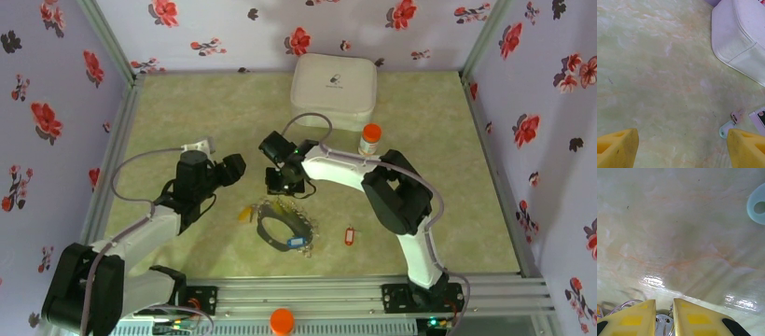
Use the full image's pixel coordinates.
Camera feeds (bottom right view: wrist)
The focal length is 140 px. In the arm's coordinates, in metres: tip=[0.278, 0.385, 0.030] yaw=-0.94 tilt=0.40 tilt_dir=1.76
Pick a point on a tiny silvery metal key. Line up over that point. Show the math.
Tiny silvery metal key: pixel (664, 322)
Spot straight below the gripper: (671, 293)
Offset right in the picture ~ -0.006 m
Offset up in the picture ~ -0.030 m
Picture right, in the arm's axes = (cos(yaw), sin(yaw)) = (cos(-0.94), sin(-0.94)) = (0.590, -0.808)
Picture up, in the arm's axes = (-sin(yaw), cos(yaw)) = (0.808, 0.590)
Move = offset right * picture right + offset up * picture up = -0.006 * (0.590, -0.808) + (-0.030) * (0.808, 0.590) = (-0.028, -0.013) m
Goal = tip + move = (0.278, 0.385) + (-0.028, -0.013) = (0.250, 0.372) m
Length of the move = sqrt((-0.028)**2 + (-0.013)**2) = 0.031 m
Lined up before the move (within 0.02 m)? 0.031 >= 0.02, so no
